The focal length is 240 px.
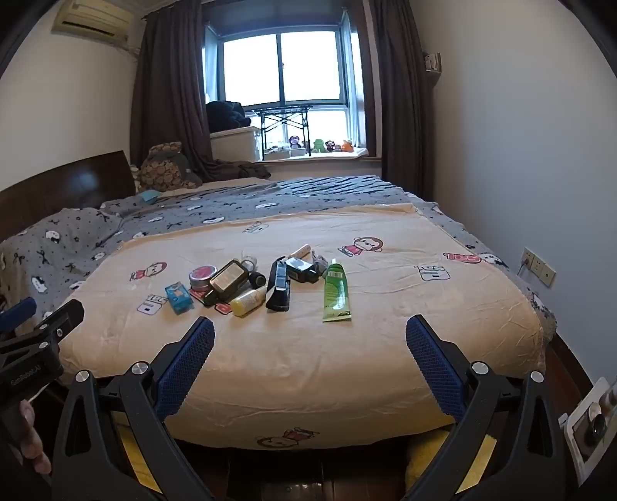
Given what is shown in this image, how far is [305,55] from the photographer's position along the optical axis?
1975mm

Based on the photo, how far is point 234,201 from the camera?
1102 millimetres

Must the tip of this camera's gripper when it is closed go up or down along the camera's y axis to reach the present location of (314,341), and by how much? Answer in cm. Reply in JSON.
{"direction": "down", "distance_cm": 9.1}

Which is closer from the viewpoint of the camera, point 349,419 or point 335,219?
point 349,419

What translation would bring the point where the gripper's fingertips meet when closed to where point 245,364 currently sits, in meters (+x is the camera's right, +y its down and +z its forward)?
(-0.089, 0.119, 0.171)

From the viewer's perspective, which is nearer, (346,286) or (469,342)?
(469,342)

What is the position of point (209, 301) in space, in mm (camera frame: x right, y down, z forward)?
(-184, 89, 413)

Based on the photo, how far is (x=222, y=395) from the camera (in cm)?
27.7

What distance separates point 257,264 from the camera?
54.8 centimetres

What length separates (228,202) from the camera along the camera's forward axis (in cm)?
109.3

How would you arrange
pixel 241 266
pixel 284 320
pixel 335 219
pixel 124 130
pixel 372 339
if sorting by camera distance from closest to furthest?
pixel 372 339, pixel 284 320, pixel 241 266, pixel 335 219, pixel 124 130

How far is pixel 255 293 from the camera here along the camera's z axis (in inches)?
16.14

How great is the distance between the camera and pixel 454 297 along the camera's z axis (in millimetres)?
367

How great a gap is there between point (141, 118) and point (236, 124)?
2.981 feet

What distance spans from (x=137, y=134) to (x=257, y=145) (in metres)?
1.135

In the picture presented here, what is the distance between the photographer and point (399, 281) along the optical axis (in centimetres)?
43.7

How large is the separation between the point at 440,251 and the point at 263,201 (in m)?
0.760

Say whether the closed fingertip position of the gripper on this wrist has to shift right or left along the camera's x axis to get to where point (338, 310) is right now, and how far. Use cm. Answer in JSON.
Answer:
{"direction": "right", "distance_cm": 4.8}

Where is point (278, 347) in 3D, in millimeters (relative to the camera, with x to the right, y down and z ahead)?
(-43, 136, 324)

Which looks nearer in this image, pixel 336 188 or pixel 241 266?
pixel 241 266

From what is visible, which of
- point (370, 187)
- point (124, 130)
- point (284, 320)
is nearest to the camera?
point (284, 320)

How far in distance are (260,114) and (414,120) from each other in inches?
53.70

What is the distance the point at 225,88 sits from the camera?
2.049 m

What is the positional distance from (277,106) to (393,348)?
2623 millimetres

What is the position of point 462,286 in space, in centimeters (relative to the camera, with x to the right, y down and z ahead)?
(29.9, 6.4, 38.7)

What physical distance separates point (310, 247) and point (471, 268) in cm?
38.5

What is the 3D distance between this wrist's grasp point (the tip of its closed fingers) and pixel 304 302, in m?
0.287
